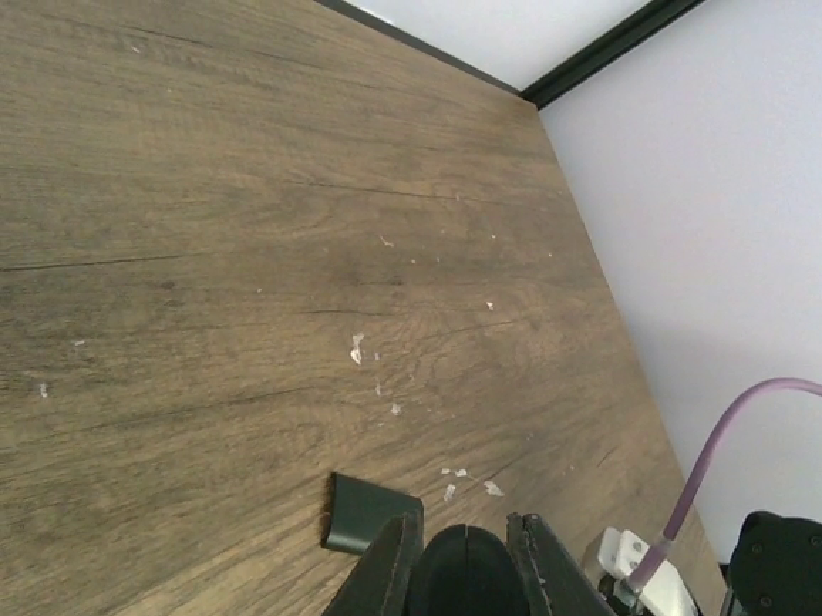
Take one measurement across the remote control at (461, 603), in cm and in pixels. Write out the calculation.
True size ≈ 1.5 cm
Endpoints: (406, 603), (528, 603)
Size in the image = 528 - 406 = 122 px
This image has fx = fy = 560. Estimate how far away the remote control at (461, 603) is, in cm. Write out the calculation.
Distance from the camera = focal length * true size / size in the image = 560 * 1.5 / 122 = 6.9 cm
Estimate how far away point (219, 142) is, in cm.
31.9
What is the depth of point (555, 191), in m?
0.73
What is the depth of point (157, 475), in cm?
23.2
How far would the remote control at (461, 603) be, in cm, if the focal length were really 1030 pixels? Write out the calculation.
Distance from the camera = focal length * true size / size in the image = 1030 * 1.5 / 122 = 12.7 cm
